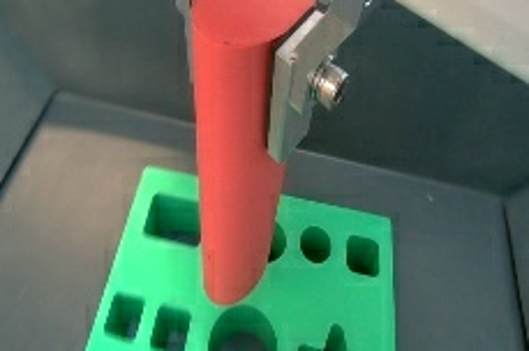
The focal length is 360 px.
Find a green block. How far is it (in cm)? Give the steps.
Pixel: (317, 329)
Opposite edges: (95, 319), (393, 319)
Size in pixels = 393 - 95 = 298 px
True size ≈ 23.3 cm
Distance = focal length · true size / size in pixels = 360 · 23.3 / 298 = 28.1 cm
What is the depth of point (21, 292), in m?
0.350
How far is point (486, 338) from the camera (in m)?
0.317
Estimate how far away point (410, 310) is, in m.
0.330
